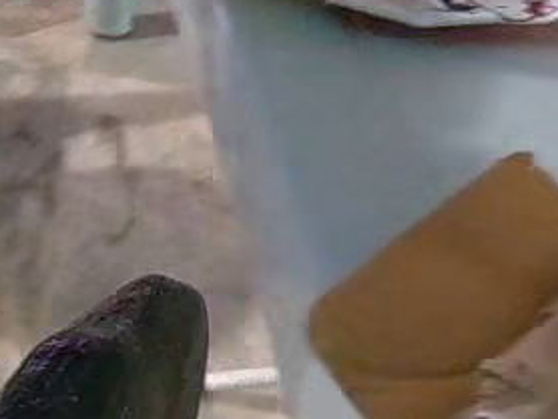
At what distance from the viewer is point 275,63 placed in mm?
200

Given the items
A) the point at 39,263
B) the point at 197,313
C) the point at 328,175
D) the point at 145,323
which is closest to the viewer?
the point at 145,323

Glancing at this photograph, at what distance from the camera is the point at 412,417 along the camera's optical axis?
0.117 m

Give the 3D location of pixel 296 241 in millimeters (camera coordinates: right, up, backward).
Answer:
(4, -6, -163)

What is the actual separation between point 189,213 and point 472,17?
0.992 meters

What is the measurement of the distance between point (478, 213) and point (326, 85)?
2.43 inches

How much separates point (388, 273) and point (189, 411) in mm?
44

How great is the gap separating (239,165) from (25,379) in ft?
0.379

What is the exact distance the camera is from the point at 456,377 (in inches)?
4.82

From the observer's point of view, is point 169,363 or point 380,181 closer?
point 169,363

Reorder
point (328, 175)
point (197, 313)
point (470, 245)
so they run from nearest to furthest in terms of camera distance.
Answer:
point (197, 313) → point (470, 245) → point (328, 175)

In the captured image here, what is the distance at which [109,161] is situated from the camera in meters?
1.249

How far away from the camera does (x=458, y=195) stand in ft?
0.498

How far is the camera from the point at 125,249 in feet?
3.699

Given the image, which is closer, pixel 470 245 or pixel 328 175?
pixel 470 245

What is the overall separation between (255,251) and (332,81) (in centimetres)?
4.9

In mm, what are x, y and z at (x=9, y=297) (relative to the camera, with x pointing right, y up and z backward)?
(-331, -110, -1050)

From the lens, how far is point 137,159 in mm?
1259

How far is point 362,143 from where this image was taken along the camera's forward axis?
184 millimetres

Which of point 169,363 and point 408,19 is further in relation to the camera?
point 408,19

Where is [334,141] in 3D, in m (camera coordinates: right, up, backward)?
(0.012, 0.015, -0.183)

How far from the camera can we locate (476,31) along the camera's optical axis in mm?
226

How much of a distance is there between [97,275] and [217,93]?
0.916m
